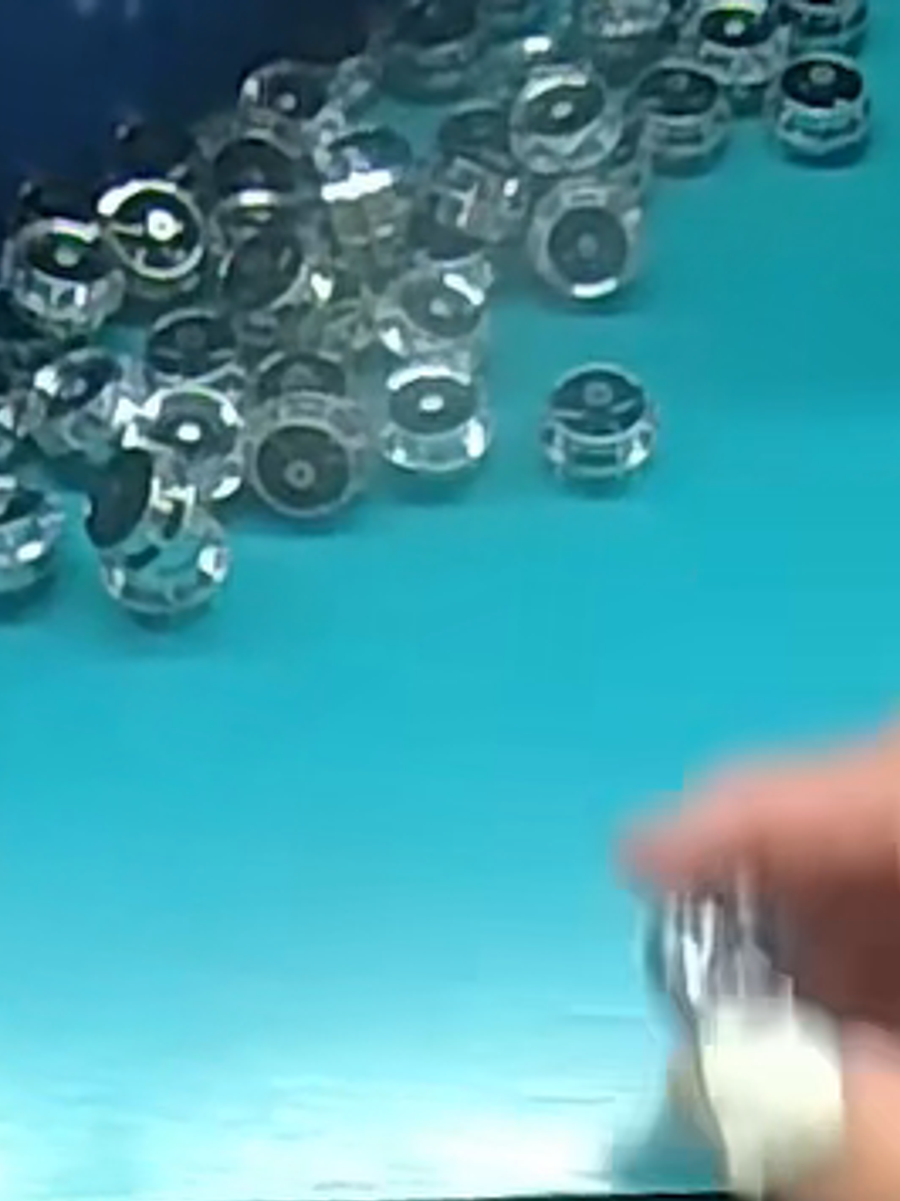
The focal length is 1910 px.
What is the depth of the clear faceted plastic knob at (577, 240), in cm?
41.6
